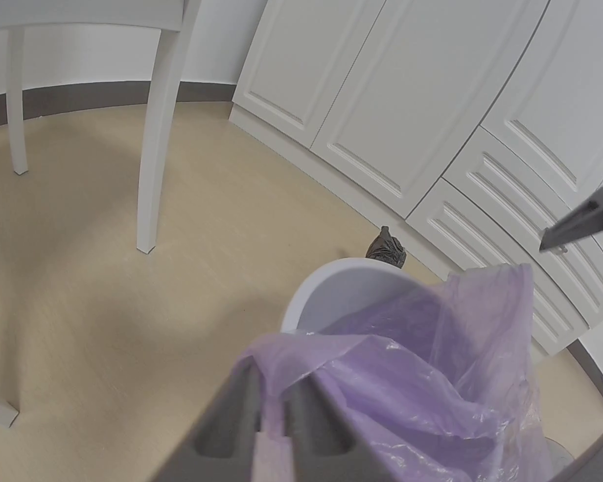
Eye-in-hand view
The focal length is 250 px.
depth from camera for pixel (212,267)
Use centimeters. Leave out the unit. 44.7
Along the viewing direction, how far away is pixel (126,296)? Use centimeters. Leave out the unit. 32.7
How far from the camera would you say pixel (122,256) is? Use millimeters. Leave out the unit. 367
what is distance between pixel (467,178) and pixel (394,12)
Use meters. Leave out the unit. 0.514
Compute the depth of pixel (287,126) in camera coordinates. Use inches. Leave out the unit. 33.8
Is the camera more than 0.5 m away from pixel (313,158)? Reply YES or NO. YES.
